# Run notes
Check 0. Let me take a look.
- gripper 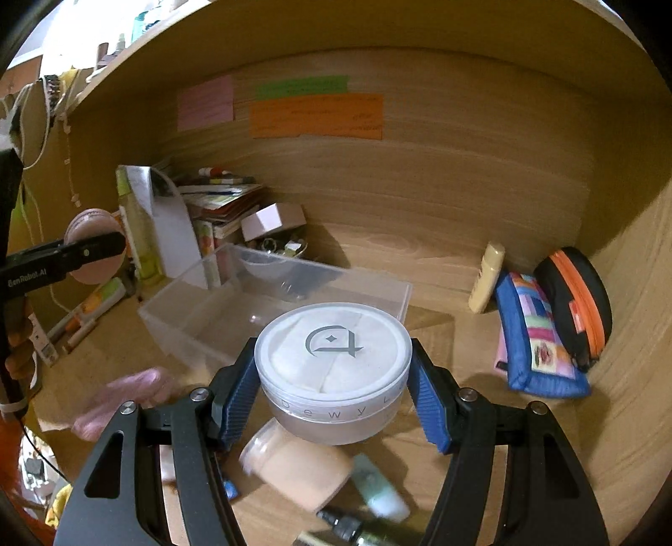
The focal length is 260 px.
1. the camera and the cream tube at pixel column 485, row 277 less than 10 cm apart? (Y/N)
N.
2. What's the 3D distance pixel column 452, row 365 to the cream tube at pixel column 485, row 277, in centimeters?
Around 12.3 cm.
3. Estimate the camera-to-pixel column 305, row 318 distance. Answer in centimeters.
Around 11.6 cm.
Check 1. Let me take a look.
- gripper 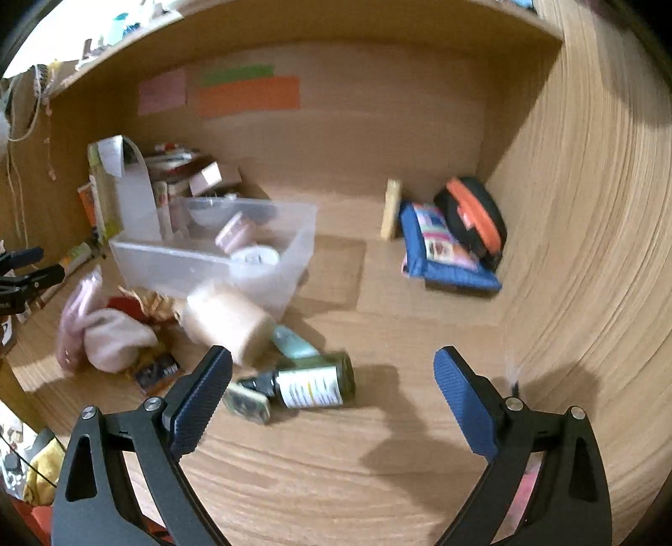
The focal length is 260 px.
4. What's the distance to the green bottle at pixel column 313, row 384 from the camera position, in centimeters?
Around 16.7 cm.
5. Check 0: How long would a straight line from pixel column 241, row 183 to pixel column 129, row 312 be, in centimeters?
Around 28.3 cm.
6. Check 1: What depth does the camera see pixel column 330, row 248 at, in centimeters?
Around 40.2 cm.
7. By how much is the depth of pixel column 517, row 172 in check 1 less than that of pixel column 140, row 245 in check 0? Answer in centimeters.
10.8 cm.
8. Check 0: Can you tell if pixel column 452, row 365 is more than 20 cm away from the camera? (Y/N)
Y.
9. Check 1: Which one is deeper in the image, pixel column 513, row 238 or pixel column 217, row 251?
Pixel column 217, row 251.
